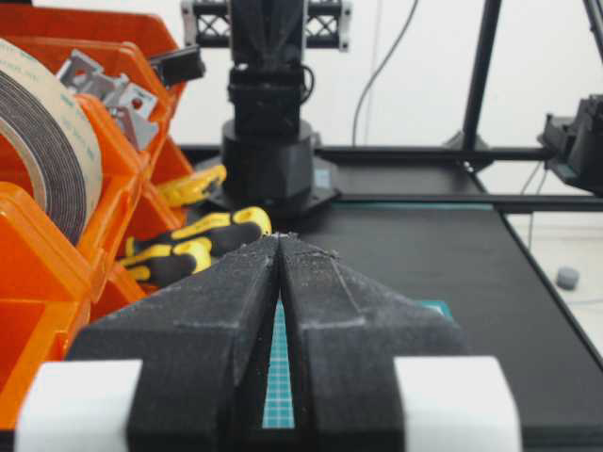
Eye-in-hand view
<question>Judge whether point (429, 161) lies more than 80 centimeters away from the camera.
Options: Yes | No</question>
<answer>Yes</answer>
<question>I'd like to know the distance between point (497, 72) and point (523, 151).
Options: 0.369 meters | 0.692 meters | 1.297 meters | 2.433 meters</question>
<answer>1.297 meters</answer>
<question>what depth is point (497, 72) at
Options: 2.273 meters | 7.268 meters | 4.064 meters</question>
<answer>2.273 meters</answer>
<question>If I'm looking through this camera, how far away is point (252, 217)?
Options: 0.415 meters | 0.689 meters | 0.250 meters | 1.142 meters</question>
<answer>0.415 meters</answer>
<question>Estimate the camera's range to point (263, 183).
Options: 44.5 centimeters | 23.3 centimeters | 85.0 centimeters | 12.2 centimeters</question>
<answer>85.0 centimeters</answer>
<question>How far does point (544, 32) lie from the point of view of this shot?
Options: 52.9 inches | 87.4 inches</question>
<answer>87.4 inches</answer>
